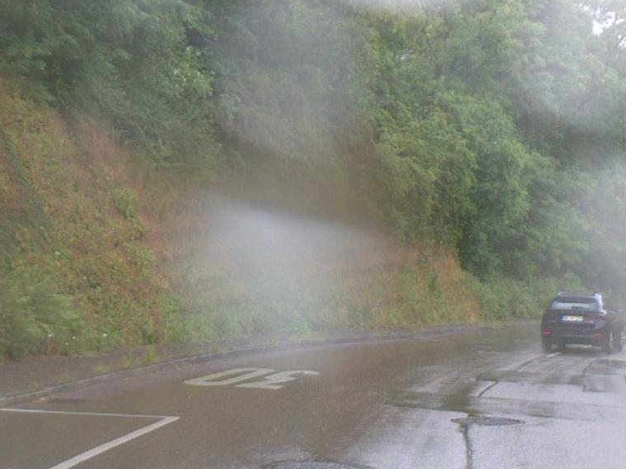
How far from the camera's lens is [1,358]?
18.7 m

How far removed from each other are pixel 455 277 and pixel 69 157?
2761 centimetres

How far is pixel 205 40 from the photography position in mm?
35576

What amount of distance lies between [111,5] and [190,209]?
5.31 m

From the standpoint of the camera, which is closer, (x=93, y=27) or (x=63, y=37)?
(x=63, y=37)

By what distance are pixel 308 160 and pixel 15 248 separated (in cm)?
1844

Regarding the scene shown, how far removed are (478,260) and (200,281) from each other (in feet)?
91.2

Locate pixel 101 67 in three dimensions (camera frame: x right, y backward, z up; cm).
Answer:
(-424, -2734, 320)

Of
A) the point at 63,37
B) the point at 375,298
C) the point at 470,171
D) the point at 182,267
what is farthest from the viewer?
the point at 470,171

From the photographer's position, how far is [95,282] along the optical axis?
23.0 metres

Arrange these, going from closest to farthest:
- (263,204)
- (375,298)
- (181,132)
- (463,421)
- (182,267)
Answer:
(463,421) → (182,267) → (181,132) → (263,204) → (375,298)

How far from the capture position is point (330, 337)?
31.3 meters

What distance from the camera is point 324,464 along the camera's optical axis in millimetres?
10351

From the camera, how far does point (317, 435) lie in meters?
12.1

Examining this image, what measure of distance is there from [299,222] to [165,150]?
9.21 meters

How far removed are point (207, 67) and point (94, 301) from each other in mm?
13455

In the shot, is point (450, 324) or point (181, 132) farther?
point (450, 324)

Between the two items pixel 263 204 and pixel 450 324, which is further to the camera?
pixel 450 324

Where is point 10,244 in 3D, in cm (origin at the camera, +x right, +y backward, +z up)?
(-456, -2059, -15)

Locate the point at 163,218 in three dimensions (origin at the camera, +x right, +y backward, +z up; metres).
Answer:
(-3.21, -29.08, 0.33)

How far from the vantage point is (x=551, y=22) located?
2648 inches

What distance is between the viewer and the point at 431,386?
18464 mm

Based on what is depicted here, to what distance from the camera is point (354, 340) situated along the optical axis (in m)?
32.4
